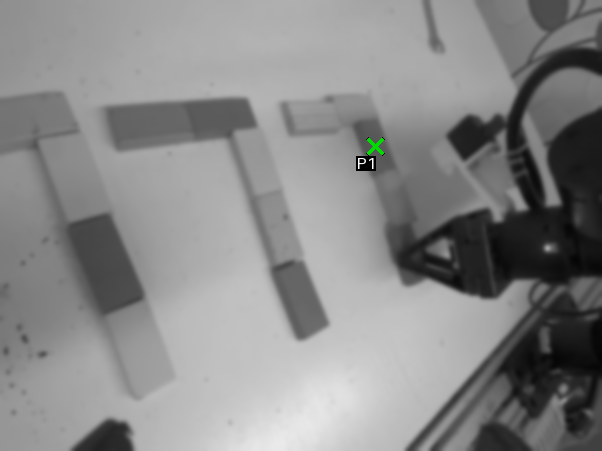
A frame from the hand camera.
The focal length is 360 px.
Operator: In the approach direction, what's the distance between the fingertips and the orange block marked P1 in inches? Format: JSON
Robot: {"answer_in": 13.6}
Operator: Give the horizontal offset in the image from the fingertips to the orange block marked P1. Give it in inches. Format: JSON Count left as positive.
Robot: {"left_in": -3.2}
